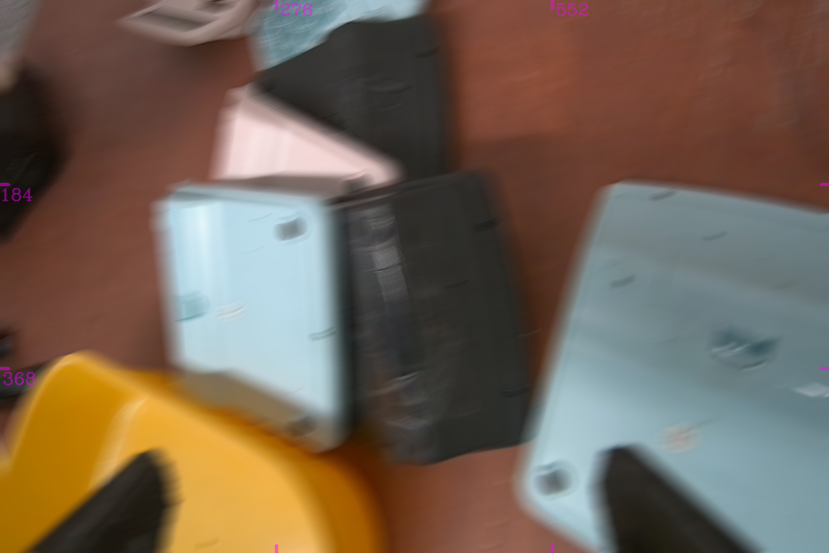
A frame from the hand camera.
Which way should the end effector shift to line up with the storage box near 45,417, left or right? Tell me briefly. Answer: It's left for the storage box near 45,417.
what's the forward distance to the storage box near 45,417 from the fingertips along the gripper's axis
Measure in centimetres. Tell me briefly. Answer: The storage box near 45,417: 13.7 cm.
